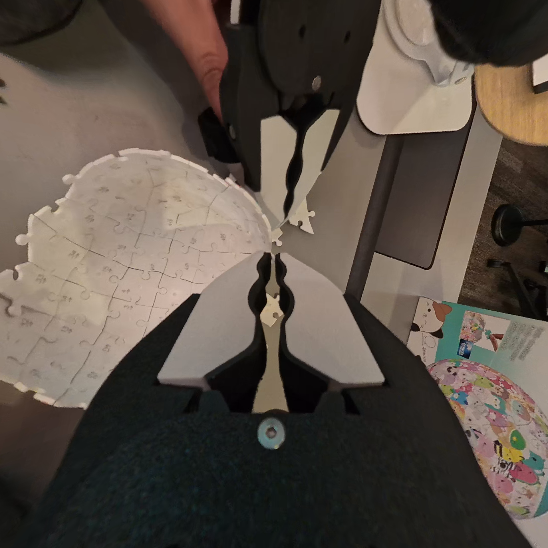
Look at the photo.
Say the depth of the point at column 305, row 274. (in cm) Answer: 11 centimeters
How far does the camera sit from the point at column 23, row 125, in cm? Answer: 16 centimeters
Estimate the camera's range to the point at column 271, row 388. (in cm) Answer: 24 centimeters
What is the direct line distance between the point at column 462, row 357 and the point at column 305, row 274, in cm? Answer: 23 centimeters
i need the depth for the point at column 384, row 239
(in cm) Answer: 27 centimeters
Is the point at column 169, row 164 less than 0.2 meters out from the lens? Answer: yes
